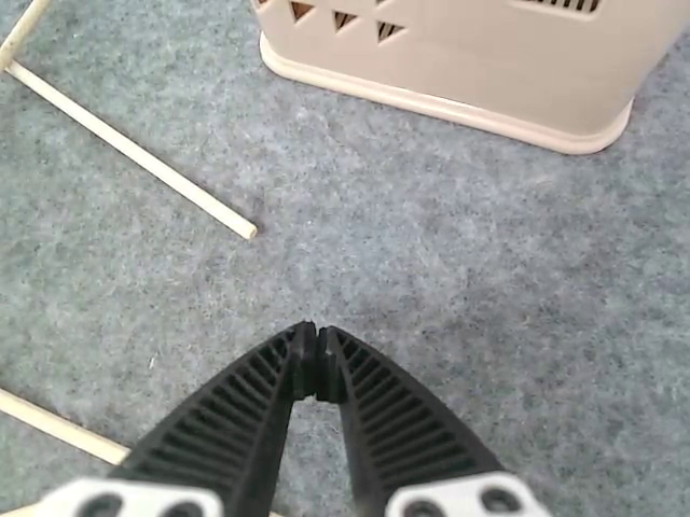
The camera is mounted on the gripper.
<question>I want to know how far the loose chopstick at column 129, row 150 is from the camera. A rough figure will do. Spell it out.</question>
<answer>Nineteen centimetres.</answer>
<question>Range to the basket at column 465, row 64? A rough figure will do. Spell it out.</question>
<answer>Sixteen centimetres.</answer>
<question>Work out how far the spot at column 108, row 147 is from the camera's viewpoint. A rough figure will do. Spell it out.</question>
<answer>Twenty centimetres.</answer>
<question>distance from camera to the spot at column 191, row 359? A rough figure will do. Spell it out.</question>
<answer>Sixteen centimetres.</answer>
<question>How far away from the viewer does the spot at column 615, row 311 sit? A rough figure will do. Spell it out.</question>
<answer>Sixteen centimetres.</answer>
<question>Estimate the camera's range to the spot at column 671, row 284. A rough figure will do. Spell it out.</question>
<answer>Sixteen centimetres.</answer>
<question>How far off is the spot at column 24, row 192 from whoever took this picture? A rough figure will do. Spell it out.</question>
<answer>Nineteen centimetres.</answer>
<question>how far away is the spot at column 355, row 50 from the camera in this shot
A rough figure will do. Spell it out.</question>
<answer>Seventeen centimetres.</answer>
